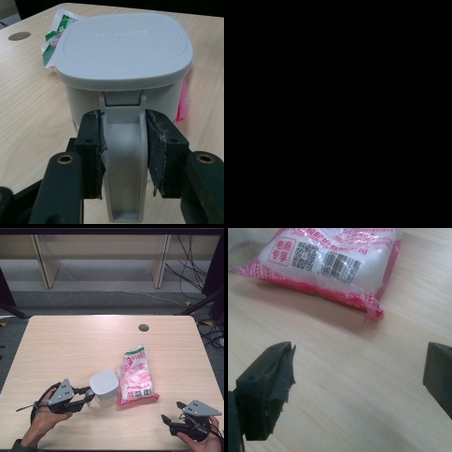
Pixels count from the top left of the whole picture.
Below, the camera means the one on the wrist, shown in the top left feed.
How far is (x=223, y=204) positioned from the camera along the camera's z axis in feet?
0.17

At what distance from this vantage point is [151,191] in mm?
168

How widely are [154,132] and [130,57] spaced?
3.5 centimetres

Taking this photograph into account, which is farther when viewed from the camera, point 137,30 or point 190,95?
point 190,95

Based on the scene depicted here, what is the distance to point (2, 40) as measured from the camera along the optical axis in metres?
0.43

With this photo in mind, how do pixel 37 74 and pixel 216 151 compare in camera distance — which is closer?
pixel 216 151

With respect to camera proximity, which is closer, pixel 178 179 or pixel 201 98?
pixel 178 179

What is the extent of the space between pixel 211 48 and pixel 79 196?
0.37 m

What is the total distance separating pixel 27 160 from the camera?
0.645 ft

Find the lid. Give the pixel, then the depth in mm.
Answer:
[123,46], 99 mm

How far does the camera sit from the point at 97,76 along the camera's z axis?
84 mm

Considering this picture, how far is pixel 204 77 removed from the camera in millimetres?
288

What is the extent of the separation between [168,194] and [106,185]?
0.03 metres

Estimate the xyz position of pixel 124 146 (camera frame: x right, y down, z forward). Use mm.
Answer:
(6, 15, 91)

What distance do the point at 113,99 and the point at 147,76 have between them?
19 mm

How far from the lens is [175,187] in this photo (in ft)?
0.26

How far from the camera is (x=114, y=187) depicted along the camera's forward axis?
9.6 cm

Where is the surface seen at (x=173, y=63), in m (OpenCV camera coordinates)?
(0.027, -0.021, 0.089)
